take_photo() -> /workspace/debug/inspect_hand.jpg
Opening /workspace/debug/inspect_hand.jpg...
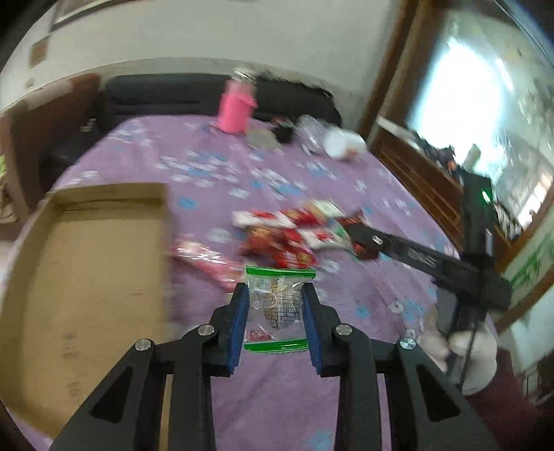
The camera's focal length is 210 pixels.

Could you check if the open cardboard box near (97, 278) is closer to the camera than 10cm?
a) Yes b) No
b
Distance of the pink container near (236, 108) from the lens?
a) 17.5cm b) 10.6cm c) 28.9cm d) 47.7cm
d
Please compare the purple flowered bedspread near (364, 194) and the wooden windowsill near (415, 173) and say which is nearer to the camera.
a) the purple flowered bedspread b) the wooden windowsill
a
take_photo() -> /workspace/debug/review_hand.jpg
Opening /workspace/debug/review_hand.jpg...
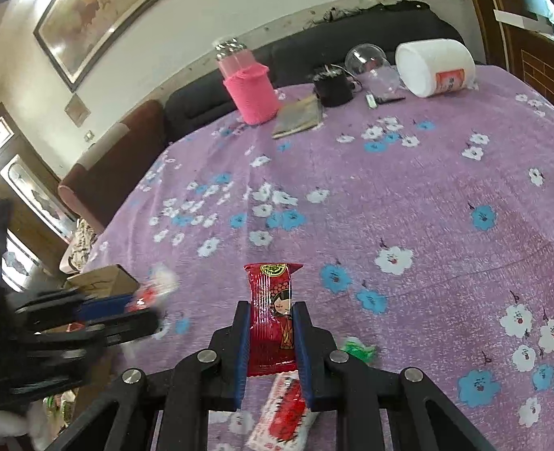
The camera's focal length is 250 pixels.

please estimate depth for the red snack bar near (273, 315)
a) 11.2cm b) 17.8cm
a
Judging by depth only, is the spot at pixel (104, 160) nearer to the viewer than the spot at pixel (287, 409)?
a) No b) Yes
a
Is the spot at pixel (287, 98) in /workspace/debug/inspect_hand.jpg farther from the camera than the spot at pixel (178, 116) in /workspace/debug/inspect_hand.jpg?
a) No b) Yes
b
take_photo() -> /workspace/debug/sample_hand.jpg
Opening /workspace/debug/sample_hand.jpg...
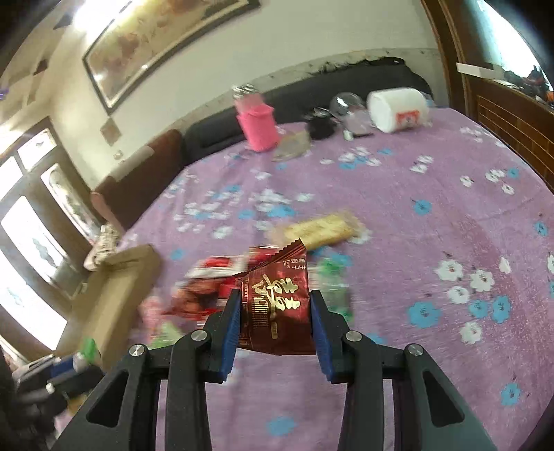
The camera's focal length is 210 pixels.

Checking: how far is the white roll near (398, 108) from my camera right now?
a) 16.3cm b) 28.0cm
b
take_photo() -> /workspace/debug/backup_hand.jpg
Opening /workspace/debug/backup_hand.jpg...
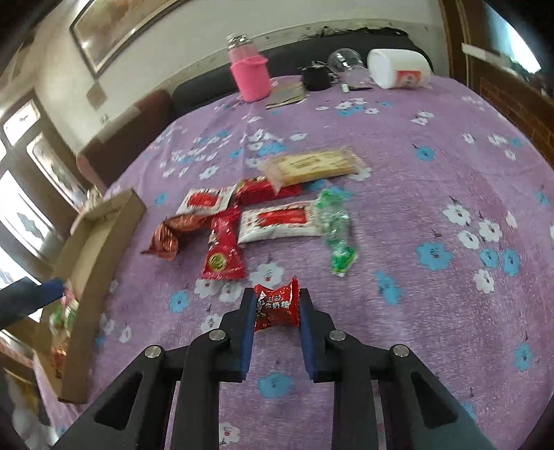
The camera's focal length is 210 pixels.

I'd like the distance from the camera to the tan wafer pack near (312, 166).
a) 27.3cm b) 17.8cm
b
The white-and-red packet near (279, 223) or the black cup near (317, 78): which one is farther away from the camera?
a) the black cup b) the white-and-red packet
a
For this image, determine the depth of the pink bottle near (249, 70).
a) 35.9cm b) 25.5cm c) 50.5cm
a
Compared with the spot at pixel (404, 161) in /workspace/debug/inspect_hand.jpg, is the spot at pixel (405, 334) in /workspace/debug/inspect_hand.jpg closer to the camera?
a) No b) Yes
b
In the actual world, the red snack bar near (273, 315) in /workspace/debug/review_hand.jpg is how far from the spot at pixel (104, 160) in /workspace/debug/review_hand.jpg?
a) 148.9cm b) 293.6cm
a
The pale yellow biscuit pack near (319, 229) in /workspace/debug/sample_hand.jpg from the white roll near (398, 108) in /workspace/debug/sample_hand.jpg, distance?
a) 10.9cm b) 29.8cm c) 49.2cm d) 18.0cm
b
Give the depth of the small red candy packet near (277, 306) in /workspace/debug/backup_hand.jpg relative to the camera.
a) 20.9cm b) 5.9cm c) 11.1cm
c
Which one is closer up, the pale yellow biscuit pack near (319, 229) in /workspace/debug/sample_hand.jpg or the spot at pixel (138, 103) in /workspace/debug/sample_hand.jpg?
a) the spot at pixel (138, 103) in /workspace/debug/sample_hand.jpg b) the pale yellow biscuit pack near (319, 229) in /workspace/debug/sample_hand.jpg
b
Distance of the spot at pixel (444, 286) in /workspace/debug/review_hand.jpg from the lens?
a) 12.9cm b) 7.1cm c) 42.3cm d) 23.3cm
a
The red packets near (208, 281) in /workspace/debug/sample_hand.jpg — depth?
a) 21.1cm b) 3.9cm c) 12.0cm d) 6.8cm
a
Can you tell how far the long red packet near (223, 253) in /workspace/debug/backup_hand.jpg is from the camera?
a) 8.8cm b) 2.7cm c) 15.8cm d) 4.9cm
c
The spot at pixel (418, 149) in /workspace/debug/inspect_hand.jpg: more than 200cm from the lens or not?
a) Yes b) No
b
